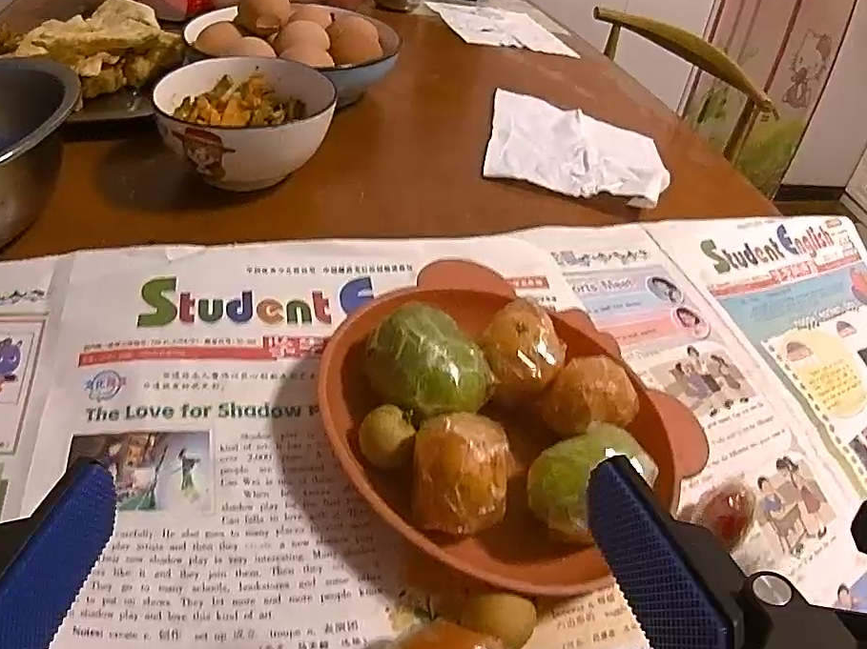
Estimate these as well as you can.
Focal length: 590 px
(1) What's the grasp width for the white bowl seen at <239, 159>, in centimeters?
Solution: approx. 9.9 cm
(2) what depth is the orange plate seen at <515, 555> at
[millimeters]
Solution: approx. 197 mm
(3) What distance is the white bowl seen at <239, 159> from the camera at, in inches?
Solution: approx. 12.5 in
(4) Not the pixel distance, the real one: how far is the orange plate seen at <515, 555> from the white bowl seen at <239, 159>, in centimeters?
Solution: approx. 24.4 cm
